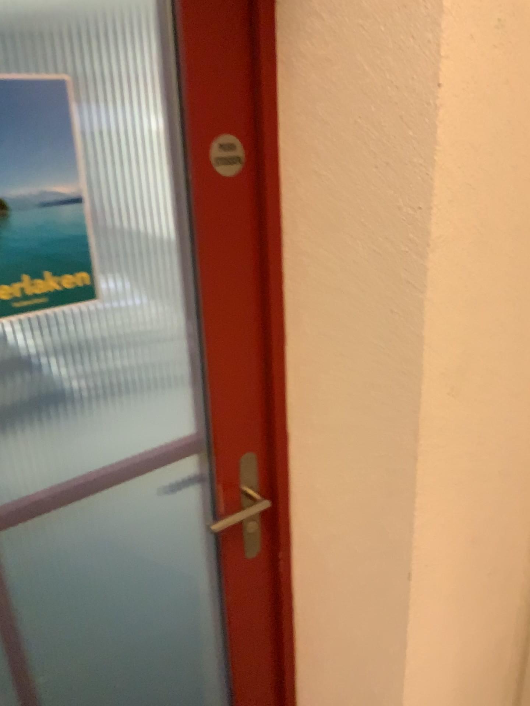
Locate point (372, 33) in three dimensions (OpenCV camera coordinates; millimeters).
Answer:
(133, -381, 725)

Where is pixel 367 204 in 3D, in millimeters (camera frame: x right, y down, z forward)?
(138, -189, 796)

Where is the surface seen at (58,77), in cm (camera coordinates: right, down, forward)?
(-26, -34, 76)

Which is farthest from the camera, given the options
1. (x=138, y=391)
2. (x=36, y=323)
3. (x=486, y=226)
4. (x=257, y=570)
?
(x=138, y=391)

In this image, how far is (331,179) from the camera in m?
0.84

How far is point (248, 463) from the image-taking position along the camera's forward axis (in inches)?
43.7

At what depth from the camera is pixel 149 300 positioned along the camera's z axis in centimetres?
207

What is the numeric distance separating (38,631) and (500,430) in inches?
34.1

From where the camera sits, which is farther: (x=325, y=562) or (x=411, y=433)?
(x=325, y=562)

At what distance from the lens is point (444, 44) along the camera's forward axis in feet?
2.15

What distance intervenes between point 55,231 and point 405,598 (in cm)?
75

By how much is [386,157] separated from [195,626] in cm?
93

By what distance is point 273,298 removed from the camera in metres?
1.01

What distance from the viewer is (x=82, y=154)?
809 mm

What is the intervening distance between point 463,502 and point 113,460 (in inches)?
65.2

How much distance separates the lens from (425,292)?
746 mm

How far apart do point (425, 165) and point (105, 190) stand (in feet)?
4.83

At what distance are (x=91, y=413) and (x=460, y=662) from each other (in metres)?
1.62

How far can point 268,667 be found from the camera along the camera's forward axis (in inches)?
50.3

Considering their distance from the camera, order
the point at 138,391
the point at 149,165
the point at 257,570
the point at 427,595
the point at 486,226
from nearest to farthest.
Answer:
the point at 486,226
the point at 427,595
the point at 257,570
the point at 149,165
the point at 138,391

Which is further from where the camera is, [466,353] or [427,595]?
[427,595]

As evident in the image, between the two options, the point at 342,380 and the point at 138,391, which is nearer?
the point at 342,380

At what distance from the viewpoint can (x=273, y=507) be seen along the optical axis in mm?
1157
